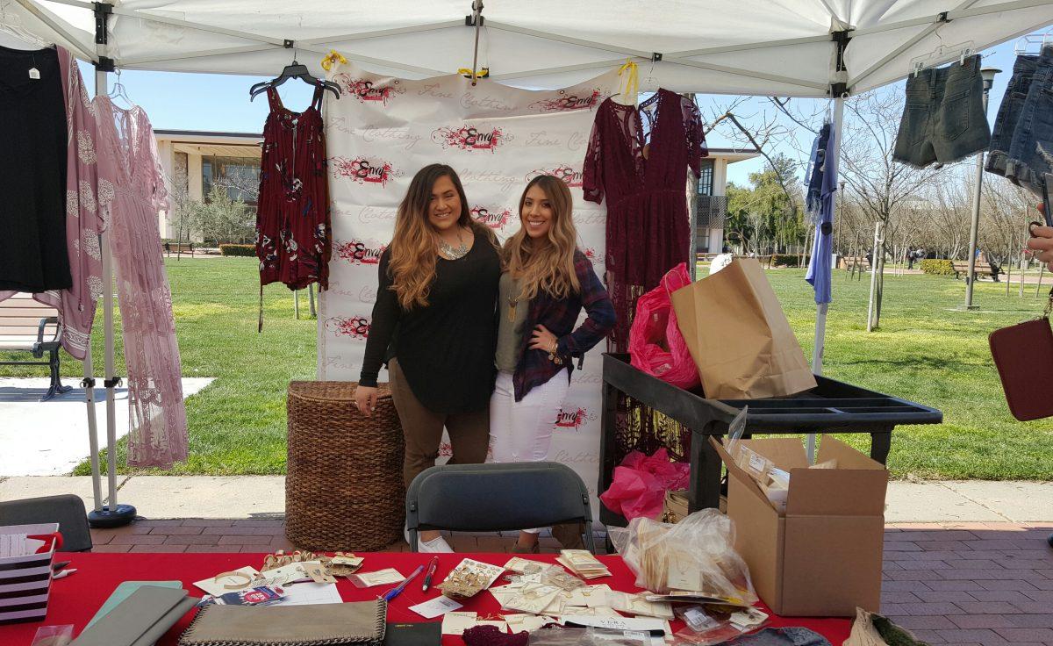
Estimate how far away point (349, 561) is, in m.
1.53
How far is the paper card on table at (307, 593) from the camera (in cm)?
139.6
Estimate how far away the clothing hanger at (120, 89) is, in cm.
367.0
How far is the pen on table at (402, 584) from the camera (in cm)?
143.4
